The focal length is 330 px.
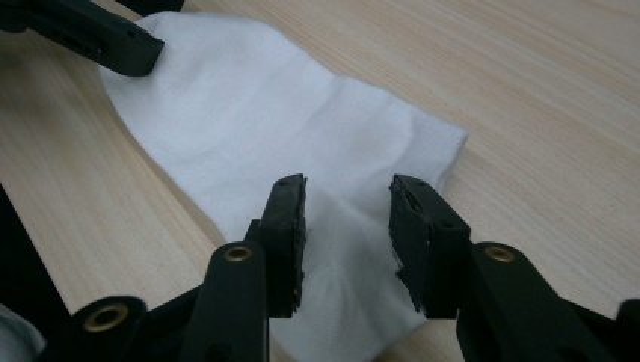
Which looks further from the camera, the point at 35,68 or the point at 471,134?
the point at 35,68

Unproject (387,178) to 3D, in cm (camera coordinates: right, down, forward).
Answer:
(2.2, -0.1, 10.6)

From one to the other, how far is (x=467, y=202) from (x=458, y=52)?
7.4cm

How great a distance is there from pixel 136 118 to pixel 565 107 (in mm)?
185

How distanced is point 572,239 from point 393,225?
0.071m

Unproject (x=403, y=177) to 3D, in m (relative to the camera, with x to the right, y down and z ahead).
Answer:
(0.024, -0.001, 0.092)

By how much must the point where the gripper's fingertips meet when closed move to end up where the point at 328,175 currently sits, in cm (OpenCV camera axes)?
(-0.6, -0.8, 1.0)

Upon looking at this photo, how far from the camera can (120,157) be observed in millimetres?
146

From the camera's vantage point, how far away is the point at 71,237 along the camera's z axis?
0.132 meters

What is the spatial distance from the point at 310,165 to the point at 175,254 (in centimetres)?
6.2

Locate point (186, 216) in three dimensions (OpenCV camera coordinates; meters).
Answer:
(-0.053, 0.014, 0.131)

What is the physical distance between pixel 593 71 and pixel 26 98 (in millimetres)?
269

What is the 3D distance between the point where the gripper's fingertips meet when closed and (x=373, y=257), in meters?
0.023

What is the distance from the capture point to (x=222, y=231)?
121 millimetres

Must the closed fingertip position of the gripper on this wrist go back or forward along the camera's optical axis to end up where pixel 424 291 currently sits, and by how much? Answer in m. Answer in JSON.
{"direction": "back", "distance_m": 0.042}

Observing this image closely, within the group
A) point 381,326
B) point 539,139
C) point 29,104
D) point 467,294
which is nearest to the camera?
point 467,294

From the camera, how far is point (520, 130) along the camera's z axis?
0.431 feet

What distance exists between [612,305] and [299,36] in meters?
0.164

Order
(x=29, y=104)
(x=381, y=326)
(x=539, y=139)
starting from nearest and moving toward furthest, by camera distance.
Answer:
(x=381, y=326) < (x=539, y=139) < (x=29, y=104)

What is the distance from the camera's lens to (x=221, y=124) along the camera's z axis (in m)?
0.144

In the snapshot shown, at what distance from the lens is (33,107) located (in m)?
0.165

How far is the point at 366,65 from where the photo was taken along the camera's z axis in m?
0.153

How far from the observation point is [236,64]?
0.149m

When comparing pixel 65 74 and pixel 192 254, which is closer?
pixel 192 254

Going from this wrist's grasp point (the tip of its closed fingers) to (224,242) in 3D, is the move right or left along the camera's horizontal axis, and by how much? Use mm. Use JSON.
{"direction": "left", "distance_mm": 44}

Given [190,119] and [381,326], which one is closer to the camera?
[381,326]

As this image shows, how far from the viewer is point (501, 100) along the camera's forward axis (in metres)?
0.138
